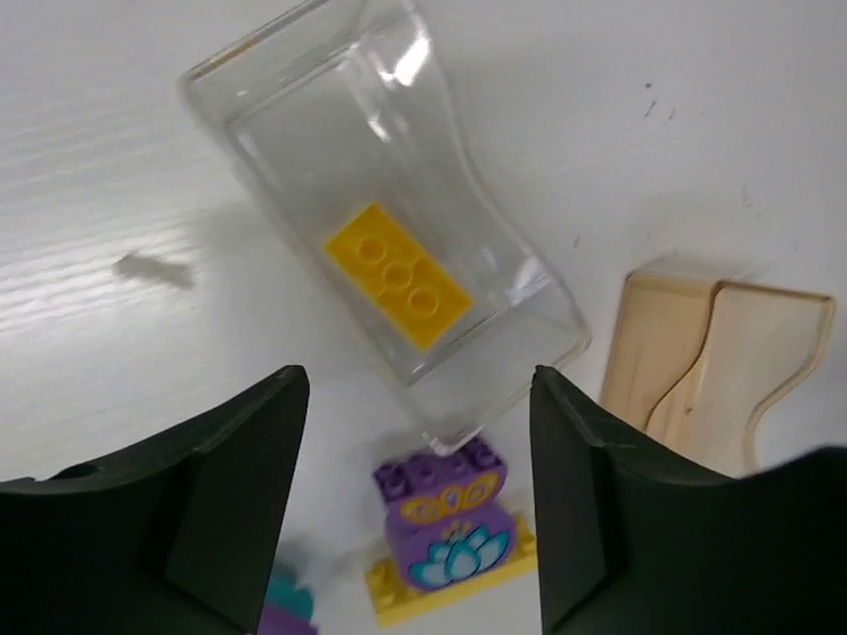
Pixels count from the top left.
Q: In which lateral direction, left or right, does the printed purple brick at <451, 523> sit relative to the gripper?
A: Right.
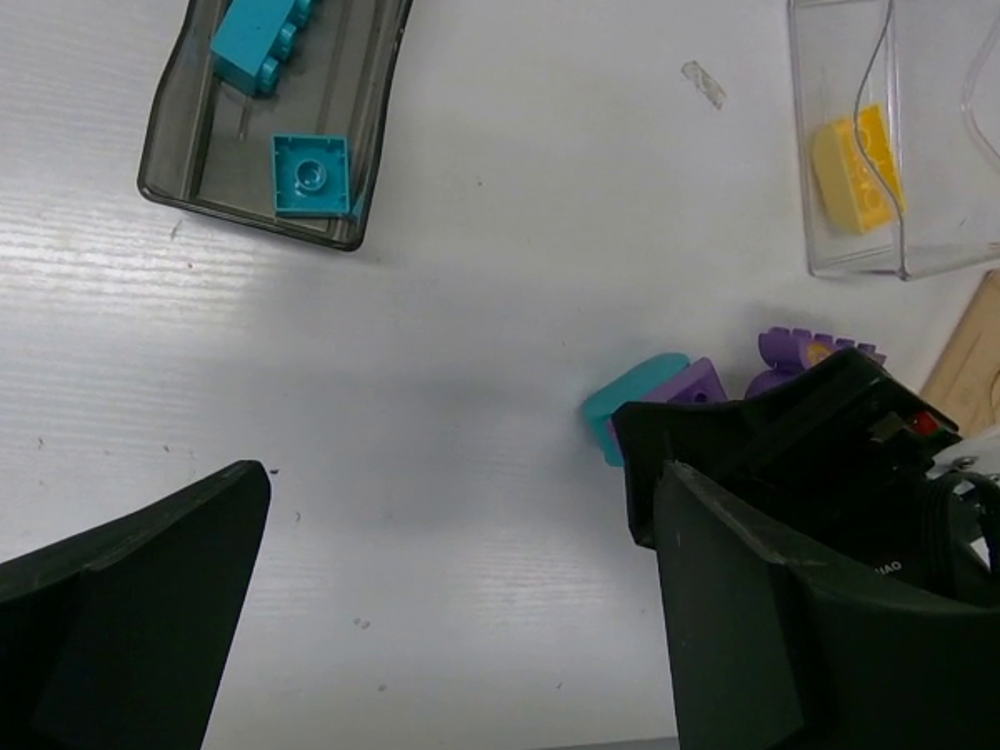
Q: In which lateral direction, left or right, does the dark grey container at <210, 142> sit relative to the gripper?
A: Left.
